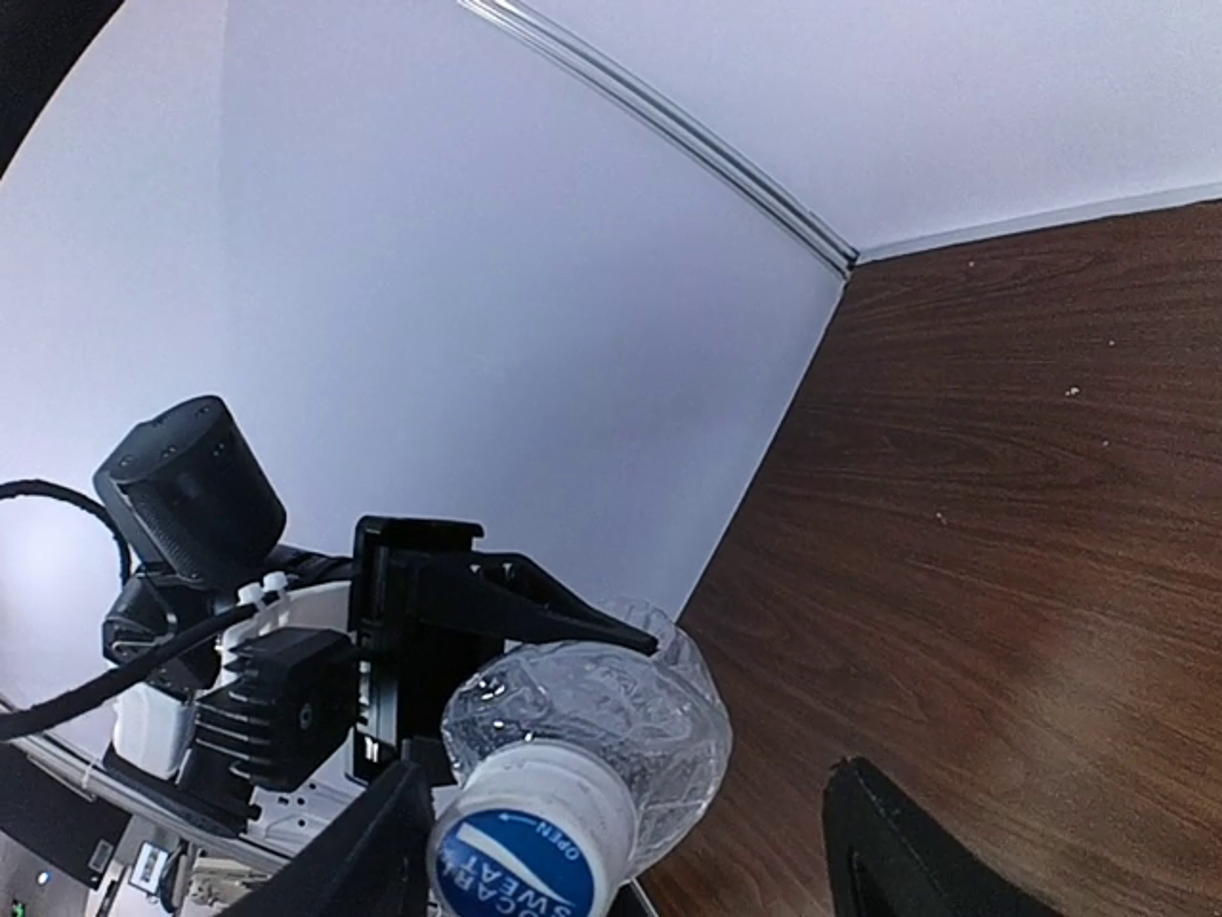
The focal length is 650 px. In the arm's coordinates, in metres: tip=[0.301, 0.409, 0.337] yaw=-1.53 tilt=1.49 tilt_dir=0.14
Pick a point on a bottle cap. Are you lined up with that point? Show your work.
Bottle cap: at (531, 845)
Going straight down, the gripper lands at: (631, 801)
Offset right in the image ≈ 0.001 m
Offset up in the image ≈ -0.014 m
Image right, in the arm's axes = (cos(yaw), sin(yaw)) = (cos(-1.53), sin(-1.53)) = (0.041, -0.999)
Image up, in the arm's axes = (-sin(yaw), cos(yaw)) = (0.999, 0.041)
Move = offset right × image right + offset up × image up = 0.001 × (0.041, -0.999) + (-0.014) × (0.999, 0.041) = (-0.014, -0.002) m
Goal = tip + move = (0.301, 0.409) + (-0.014, -0.002) = (0.287, 0.407) m
Distance to move = √((-0.014)² + (-0.002)²) = 0.014 m
Lined up (within 0.02 m)? 0.014 < 0.02, so yes
